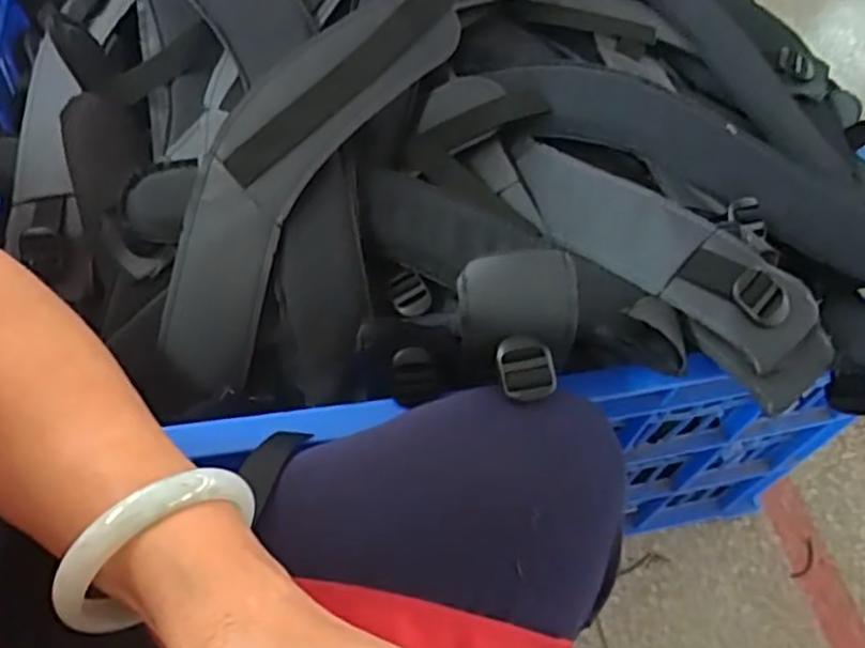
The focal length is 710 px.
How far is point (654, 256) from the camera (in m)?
0.49
